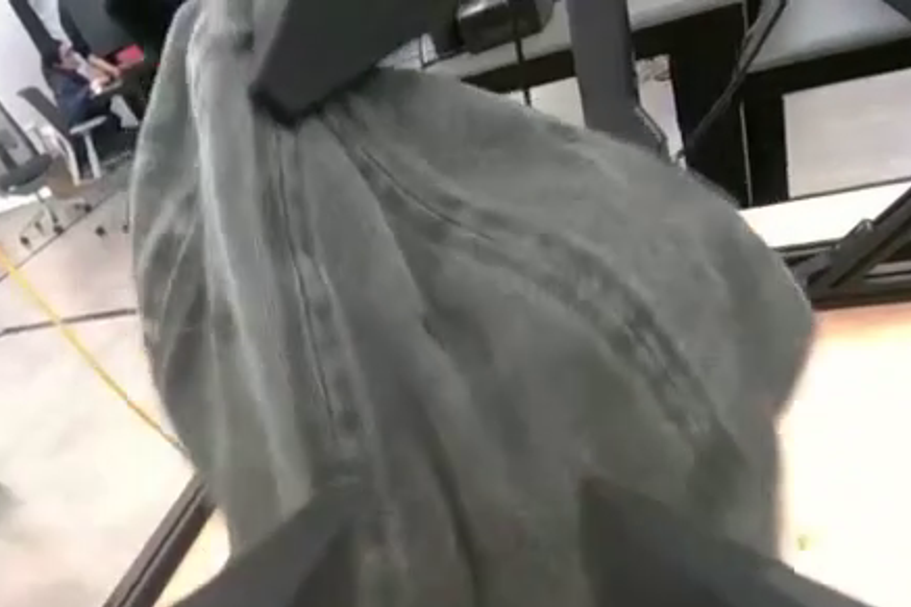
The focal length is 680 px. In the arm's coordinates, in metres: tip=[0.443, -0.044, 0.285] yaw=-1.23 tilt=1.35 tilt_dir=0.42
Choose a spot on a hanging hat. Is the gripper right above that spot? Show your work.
Hanging hat: pixel (457, 311)
Spot straight below the gripper: (461, 500)
Offset right in the image ~ 0.007 m
Offset up in the image ~ 0.021 m
Image right, in the arm's axes = (cos(yaw), sin(yaw)) = (cos(-1.23), sin(-1.23)) = (0.334, -0.942)
Image up, in the arm's axes = (-sin(yaw), cos(yaw)) = (0.942, 0.334)
Move = offset right * image right + offset up * image up = 0.007 * (0.334, -0.942) + 0.021 * (0.942, 0.334) = (0.022, 0.000) m
Goal = tip + move = (0.443, -0.044) + (0.022, 0.000) = (0.465, -0.044) m
Length of the move = sqrt(0.022**2 + 0.000**2) = 0.022 m
Lined up (within 0.02 m)? 0.022 >= 0.02, so no
